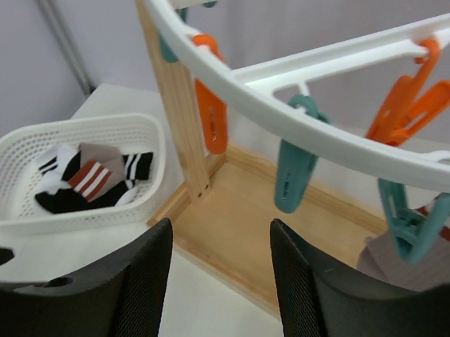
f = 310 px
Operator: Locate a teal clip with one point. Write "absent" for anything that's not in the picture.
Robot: x=410, y=228
